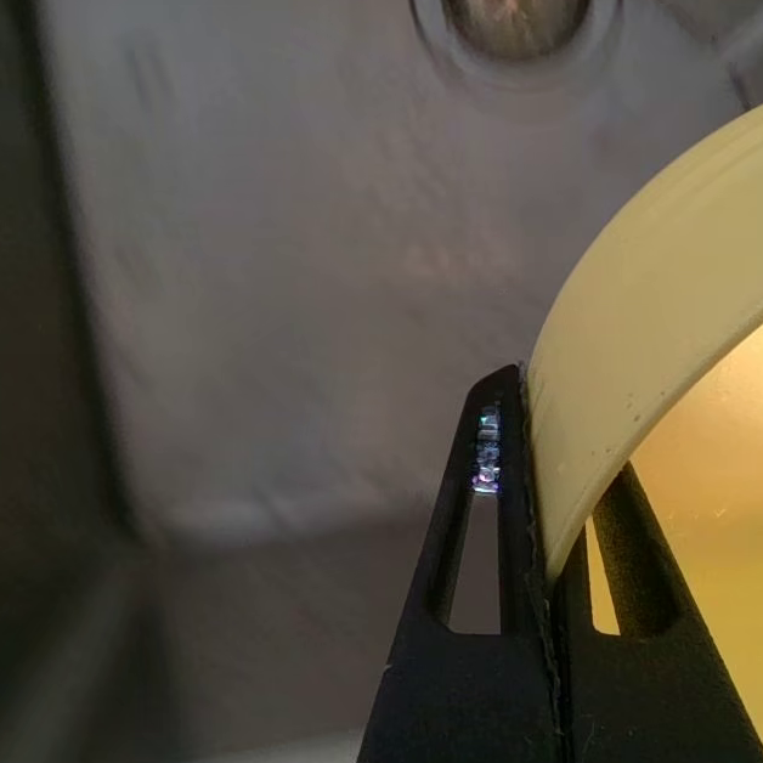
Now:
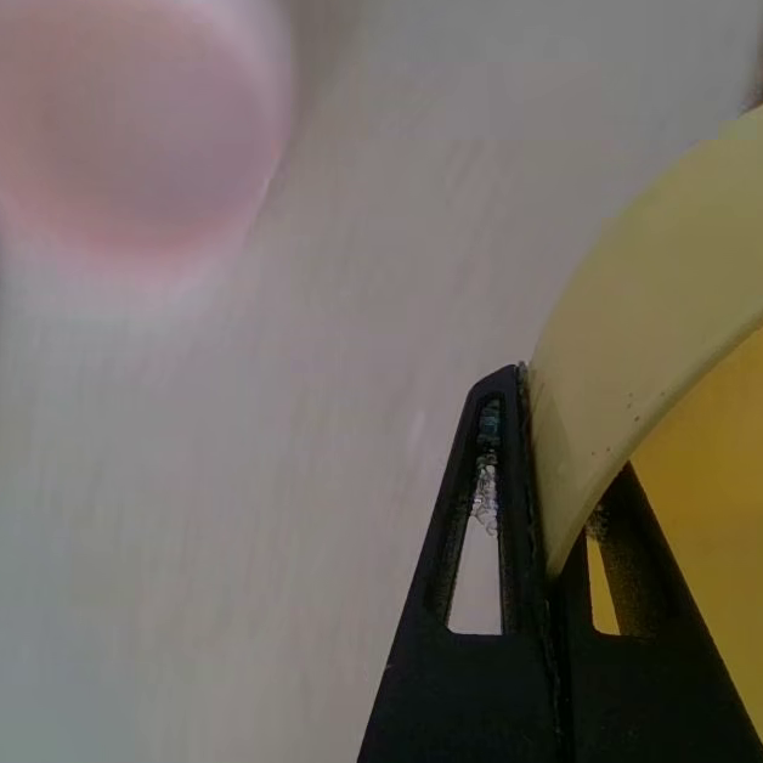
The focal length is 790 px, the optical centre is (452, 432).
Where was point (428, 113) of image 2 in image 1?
out of view
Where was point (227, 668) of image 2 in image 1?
out of view
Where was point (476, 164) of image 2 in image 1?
out of view
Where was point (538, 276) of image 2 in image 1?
out of view
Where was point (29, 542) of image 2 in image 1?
out of view
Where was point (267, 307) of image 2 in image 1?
out of view
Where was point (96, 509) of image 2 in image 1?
out of view
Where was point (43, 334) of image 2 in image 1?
out of view
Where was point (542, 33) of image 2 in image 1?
out of view
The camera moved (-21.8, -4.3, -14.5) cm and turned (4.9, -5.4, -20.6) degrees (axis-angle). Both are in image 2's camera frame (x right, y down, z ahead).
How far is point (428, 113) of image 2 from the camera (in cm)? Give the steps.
Same point in image 1: out of view, so can't triangulate
Estimated depth ≈ 32.6 cm
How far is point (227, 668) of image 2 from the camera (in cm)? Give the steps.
Same point in image 1: out of view, so can't triangulate
Estimated depth ≈ 34.7 cm
